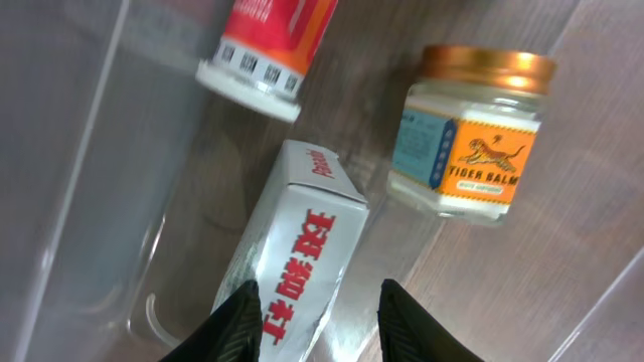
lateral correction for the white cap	Left.
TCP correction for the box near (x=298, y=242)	6 millimeters to the left, then 18 millimeters up.
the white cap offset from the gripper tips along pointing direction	25 millimeters.
